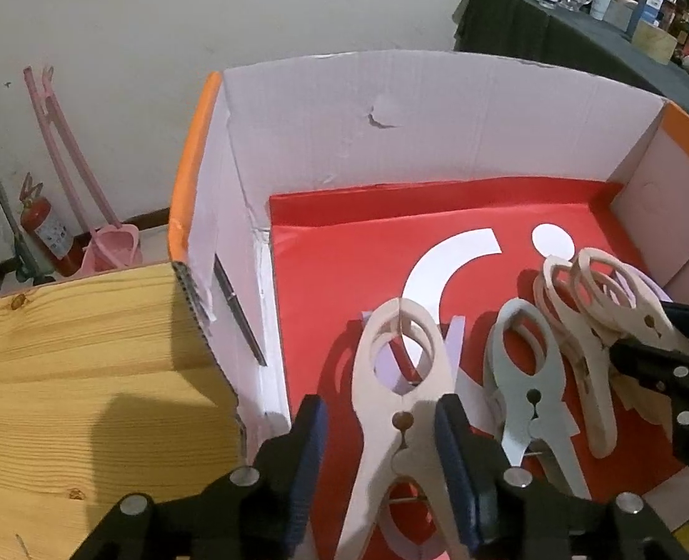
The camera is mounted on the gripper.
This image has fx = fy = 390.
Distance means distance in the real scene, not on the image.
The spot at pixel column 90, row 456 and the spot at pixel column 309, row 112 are 8.2 in apart.
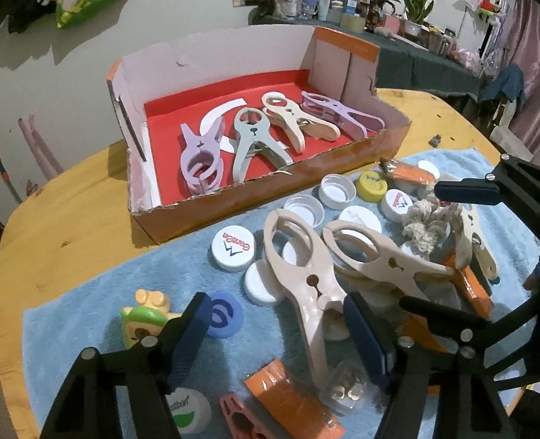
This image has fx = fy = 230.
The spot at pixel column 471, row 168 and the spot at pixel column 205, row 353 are 15.7 in apart.
